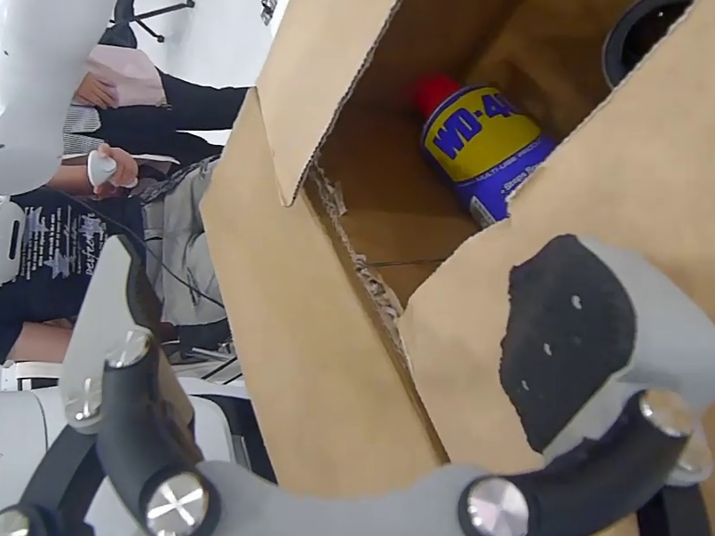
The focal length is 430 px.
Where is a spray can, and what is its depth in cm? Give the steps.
Pixel: (476, 140)
Edge pixels: (439, 170), (511, 104)
Size in pixels = √((511 − 439)² + (170 − 104)²) = 98 px
Actual size ≈ 5.9 cm
Depth = focal length × actual size ÷ size in pixels = 430 × 5.9 ÷ 98 = 25.9 cm
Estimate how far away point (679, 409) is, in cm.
6.6
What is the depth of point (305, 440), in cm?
21.2
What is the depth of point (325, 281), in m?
0.206
